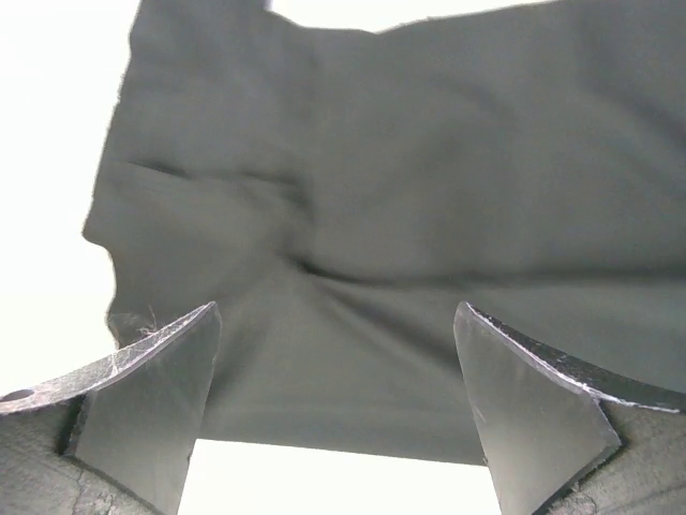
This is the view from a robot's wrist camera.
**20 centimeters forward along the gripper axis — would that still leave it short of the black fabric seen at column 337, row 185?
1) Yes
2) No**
2

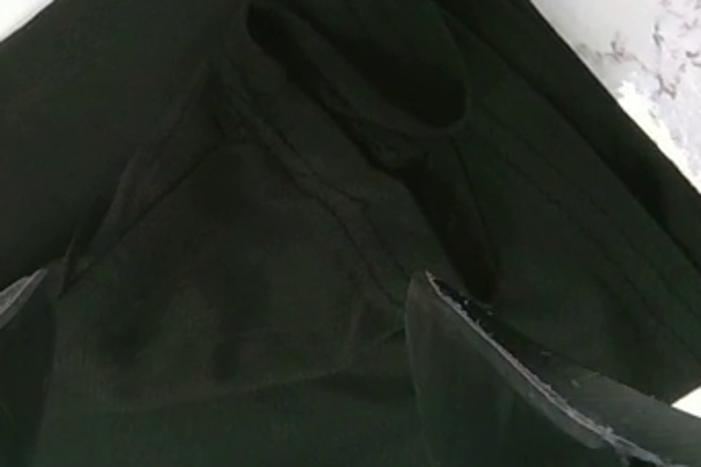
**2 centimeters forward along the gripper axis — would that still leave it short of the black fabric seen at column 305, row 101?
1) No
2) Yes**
2

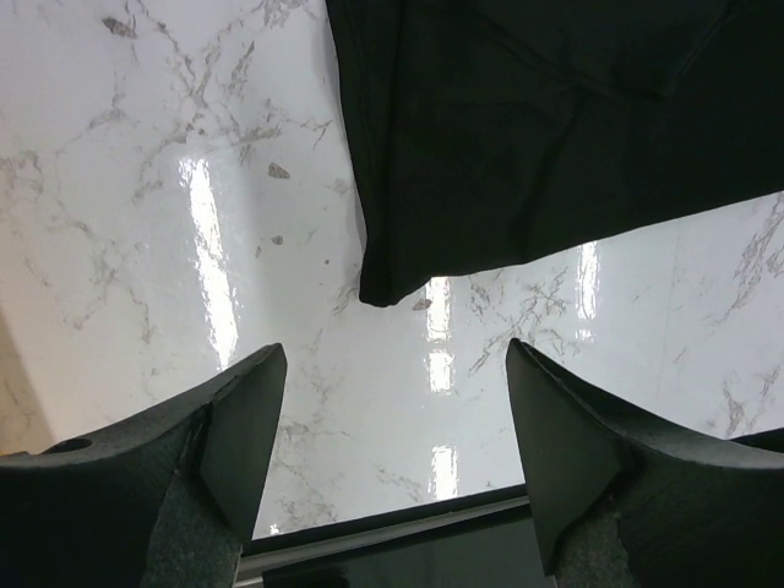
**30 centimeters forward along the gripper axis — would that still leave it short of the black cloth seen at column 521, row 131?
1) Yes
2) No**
2

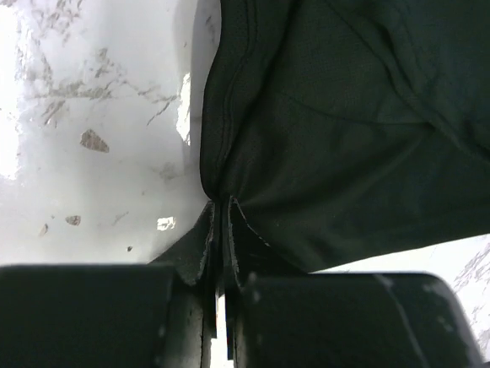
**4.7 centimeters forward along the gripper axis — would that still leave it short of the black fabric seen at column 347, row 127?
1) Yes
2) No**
2

